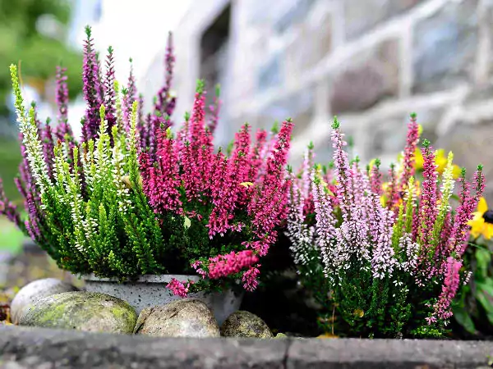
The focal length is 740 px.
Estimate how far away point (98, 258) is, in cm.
98.5
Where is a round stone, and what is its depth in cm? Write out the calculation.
Position in the image: (80, 312)
Opposite edges: (22, 311), (136, 315)
Span in the image = √((136 − 22)² + (315 − 311)²) = 114 px
Real span ≈ 14.2 cm
Depth = focal length × real span / span in the image = 740 × 14.2 / 114 = 92.2 cm
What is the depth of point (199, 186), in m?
0.975
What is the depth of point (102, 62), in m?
1.045
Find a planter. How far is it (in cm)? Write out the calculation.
Position in the image: (162, 294)
Opposite edges: (86, 283), (241, 302)
Span in the image = √((241 − 86)² + (302 − 283)²) = 156 px
Real span ≈ 21.2 cm
Depth = focal length × real span / span in the image = 740 × 21.2 / 156 = 100.6 cm
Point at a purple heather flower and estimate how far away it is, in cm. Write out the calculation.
Position in the image: (90, 88)
Opposite edges: (89, 27), (93, 138)
Span in the image = √((93 − 89)² + (138 − 27)²) = 111 px
Real span ≈ 15.6 cm
Depth = focal length × real span / span in the image = 740 × 15.6 / 111 = 104.0 cm
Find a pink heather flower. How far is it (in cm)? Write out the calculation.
Position in the image: (270, 193)
Opposite edges: (259, 252), (288, 120)
Span in the image = √((288 − 259)² + (252 − 120)²) = 135 px
Real span ≈ 17.9 cm
Depth = focal length × real span / span in the image = 740 × 17.9 / 135 = 98.1 cm
